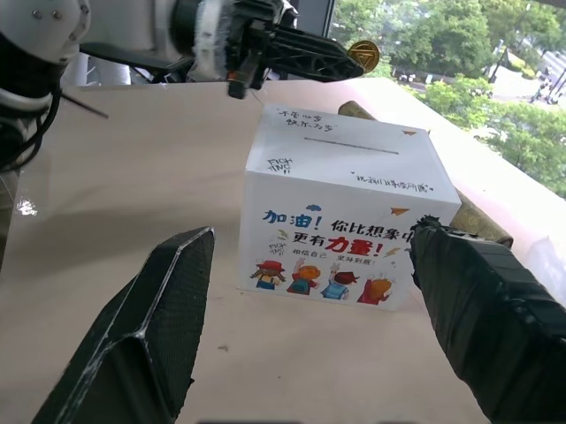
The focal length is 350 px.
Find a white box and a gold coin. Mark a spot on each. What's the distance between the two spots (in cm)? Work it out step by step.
White box: at (346, 221), depth ≈ 29.9 cm
Gold coin: at (363, 54), depth ≈ 29.9 cm
Offset in the image plane ≈ 14.5 cm
Depth offset = 29.9 − 29.9 = 0.0 cm
Straight-line distance = √(offset in the image plane² + depth offset²) = √(14.5² + 0.0²) = 14.5 cm
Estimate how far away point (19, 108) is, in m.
0.268
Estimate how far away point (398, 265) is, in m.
0.324
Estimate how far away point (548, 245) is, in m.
0.405
